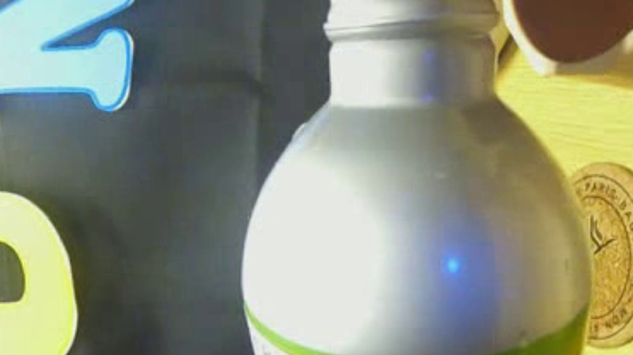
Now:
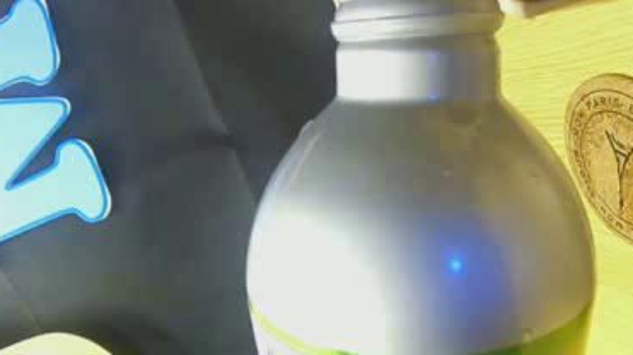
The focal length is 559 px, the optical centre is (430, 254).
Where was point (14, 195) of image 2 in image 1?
[45, 57]
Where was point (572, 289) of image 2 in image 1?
moved
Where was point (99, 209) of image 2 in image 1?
[113, 100]
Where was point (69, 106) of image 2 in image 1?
out of view
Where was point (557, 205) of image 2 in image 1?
moved
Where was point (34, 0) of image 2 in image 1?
out of view
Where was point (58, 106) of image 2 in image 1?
out of view
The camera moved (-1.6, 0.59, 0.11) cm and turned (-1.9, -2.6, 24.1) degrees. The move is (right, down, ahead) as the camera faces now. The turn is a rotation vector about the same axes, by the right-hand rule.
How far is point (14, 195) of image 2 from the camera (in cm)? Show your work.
In image 1: (45, 57)
Lens distortion: too large to triangulate
Estimated depth: about 55.8 cm
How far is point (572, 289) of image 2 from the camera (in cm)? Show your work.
In image 1: it moved, so can't triangulate
Estimated depth: about 8.7 cm
